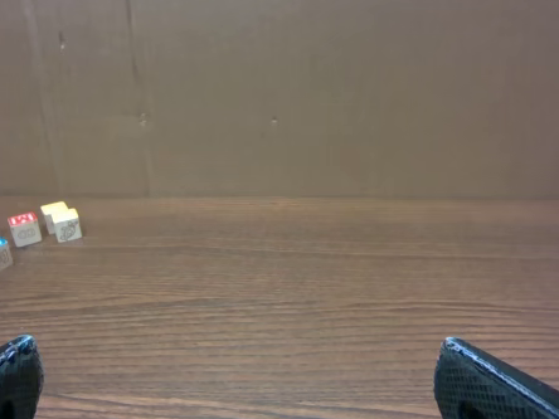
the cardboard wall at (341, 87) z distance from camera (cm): 56
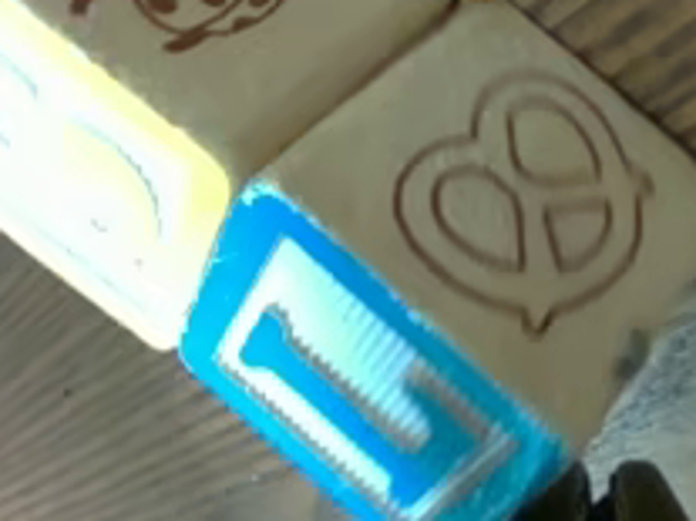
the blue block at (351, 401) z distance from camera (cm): 9
